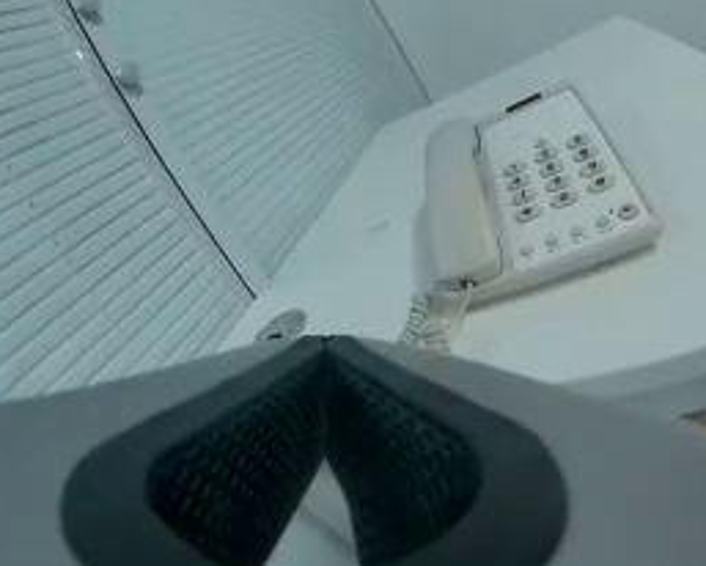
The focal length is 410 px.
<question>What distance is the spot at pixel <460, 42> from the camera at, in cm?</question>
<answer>Approx. 121.2 cm.</answer>
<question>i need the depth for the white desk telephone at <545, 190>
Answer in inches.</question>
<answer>Approx. 12.2 in.</answer>
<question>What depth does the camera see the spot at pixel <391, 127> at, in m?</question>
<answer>Approx. 0.952 m.</answer>
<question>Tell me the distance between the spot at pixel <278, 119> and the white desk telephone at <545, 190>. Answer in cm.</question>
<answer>Approx. 52.1 cm.</answer>
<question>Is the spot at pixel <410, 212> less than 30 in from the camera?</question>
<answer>Yep.</answer>
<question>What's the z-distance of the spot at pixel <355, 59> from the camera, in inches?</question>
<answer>Approx. 38.7 in.</answer>
